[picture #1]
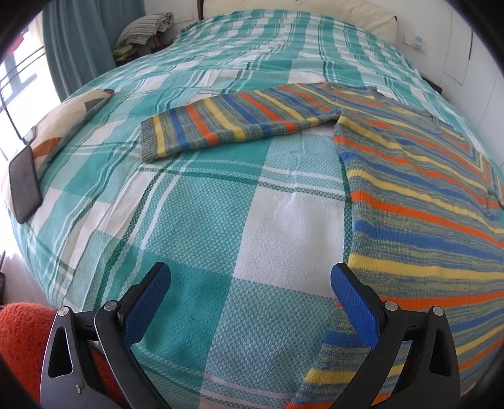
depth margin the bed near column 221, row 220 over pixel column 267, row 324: 4.1 cm
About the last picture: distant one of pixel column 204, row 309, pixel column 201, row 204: Pixel column 201, row 204
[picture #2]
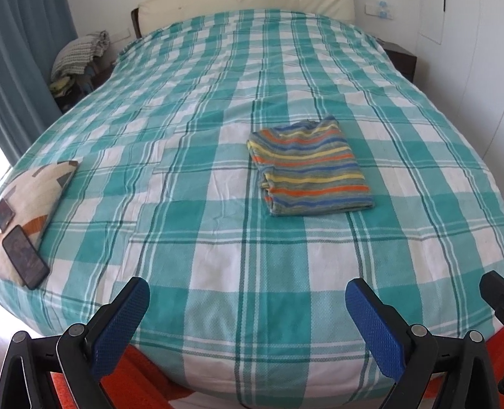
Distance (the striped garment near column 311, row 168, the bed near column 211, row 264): 25.8 cm
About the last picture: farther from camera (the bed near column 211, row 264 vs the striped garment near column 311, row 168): The striped garment
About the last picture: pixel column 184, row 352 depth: 27.5 cm
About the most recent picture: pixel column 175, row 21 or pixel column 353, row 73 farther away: Pixel column 175, row 21
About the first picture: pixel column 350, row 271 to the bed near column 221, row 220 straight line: 9.7 cm
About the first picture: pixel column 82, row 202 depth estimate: 16.4 cm
